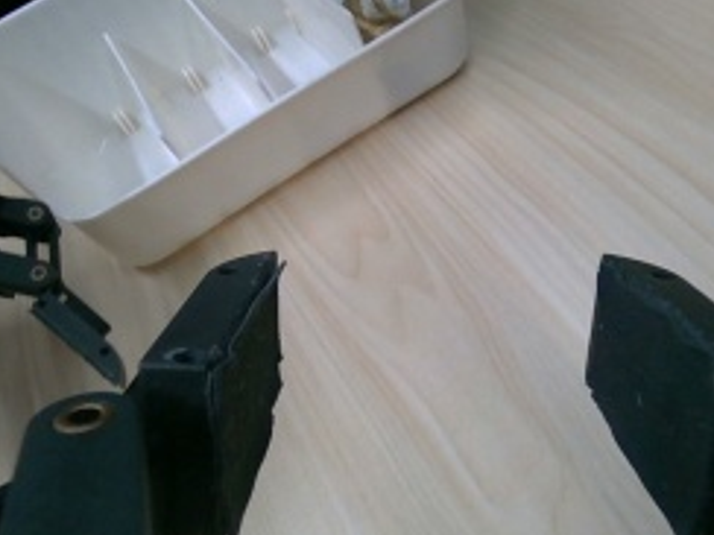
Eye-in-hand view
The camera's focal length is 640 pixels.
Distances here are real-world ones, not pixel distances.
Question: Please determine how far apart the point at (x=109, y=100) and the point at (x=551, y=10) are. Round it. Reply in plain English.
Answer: About 0.26 m, straight-line.

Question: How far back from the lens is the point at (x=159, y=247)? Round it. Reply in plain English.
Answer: Roughly 0.31 m from the viewpoint.

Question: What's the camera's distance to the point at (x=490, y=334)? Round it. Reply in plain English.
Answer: The camera is 0.24 m from the point at (x=490, y=334).

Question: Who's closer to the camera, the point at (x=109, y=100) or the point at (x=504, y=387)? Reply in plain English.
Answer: The nearer one is the point at (x=504, y=387).

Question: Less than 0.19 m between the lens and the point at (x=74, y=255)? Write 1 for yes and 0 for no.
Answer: 0

